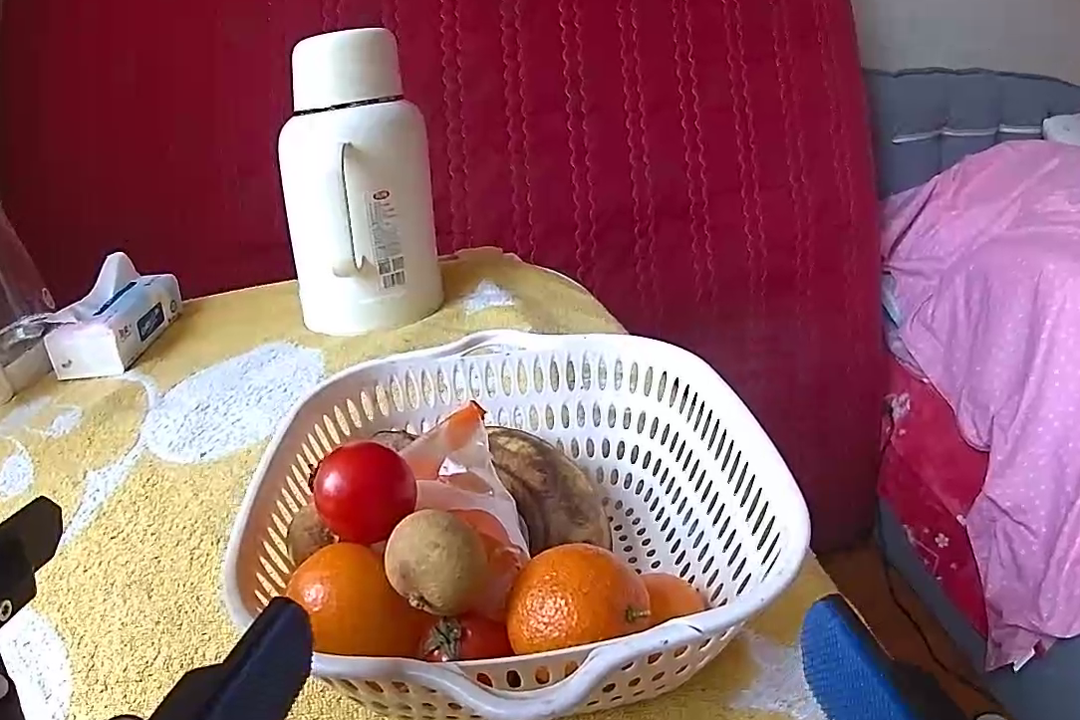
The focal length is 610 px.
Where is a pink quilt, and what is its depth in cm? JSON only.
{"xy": [1042, 357], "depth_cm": 71.5}
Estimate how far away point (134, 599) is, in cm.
22.5
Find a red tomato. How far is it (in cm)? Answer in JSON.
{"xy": [367, 491], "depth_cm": 16.4}
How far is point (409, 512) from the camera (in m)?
0.171
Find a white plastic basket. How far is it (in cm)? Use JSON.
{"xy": [704, 500], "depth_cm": 22.4}
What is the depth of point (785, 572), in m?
0.138
